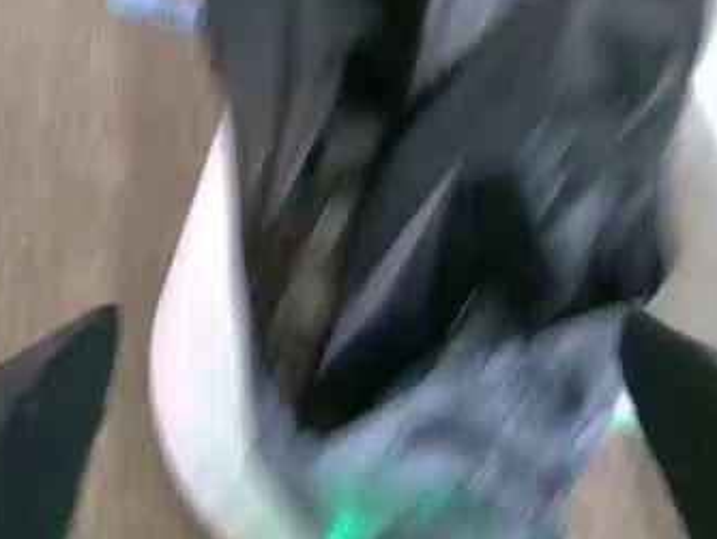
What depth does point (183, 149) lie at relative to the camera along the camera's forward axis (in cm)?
55.1

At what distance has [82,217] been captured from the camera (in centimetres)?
47.8

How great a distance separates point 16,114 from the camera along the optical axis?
0.481 meters

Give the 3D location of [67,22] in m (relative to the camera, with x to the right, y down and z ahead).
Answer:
(-0.226, -0.144, 0.538)

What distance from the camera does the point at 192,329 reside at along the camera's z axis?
0.380m

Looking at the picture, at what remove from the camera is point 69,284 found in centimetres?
45.4

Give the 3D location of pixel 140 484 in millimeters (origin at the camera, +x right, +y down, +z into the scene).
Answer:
(-135, 101, 420)

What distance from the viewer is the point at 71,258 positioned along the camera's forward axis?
1.516 ft

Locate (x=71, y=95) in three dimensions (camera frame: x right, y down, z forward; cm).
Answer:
(-21.3, -9.7, 51.3)

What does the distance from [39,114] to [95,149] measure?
0.138 feet

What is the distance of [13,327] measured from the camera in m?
0.421

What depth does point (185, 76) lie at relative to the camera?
0.582 meters

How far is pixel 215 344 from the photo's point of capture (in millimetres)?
368
